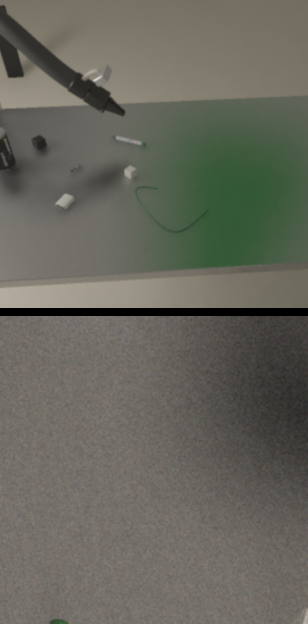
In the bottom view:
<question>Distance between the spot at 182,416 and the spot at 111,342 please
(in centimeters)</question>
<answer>12.2 cm</answer>
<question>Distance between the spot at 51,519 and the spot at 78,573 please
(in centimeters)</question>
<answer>4.3 cm</answer>
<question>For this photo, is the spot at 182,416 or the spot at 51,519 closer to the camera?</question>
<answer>The spot at 51,519</answer>
